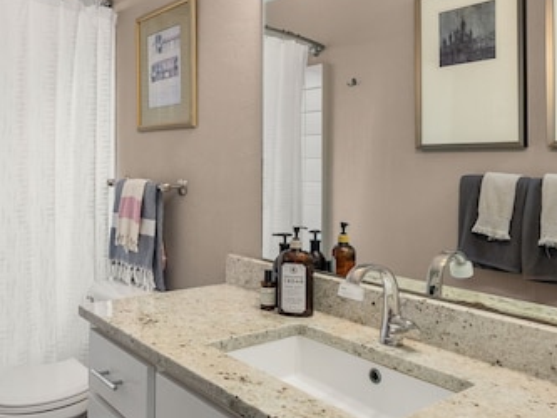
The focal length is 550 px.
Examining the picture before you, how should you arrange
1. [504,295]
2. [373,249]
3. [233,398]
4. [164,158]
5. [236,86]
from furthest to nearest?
[164,158]
[236,86]
[373,249]
[504,295]
[233,398]

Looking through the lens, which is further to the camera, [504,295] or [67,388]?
[67,388]

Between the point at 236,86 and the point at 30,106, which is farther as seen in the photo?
the point at 30,106

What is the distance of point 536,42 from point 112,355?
1224 mm

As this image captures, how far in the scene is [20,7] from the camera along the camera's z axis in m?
2.21

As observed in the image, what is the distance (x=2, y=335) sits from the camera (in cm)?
230

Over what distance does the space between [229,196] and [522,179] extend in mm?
994

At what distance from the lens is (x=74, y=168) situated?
2.43 metres

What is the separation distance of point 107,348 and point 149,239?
2.61 feet

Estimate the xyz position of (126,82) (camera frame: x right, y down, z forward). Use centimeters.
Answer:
(-73, -61, 251)

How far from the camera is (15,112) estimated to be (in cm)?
223

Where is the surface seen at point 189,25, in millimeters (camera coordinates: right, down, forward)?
(-344, -711, 2041)

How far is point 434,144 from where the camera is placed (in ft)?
4.49

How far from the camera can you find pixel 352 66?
151 cm

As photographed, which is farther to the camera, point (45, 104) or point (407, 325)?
point (45, 104)

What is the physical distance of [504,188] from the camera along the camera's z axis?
4.12ft

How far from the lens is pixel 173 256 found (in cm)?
224

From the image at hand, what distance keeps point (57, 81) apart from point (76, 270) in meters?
0.89

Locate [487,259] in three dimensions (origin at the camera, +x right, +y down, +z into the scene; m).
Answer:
(0.45, 0.11, 1.29)

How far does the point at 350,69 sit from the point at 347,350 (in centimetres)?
73

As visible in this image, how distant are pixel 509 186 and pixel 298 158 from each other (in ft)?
1.97

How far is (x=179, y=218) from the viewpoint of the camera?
2.20m

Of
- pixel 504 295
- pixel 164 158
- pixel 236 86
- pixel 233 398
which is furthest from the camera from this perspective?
pixel 164 158
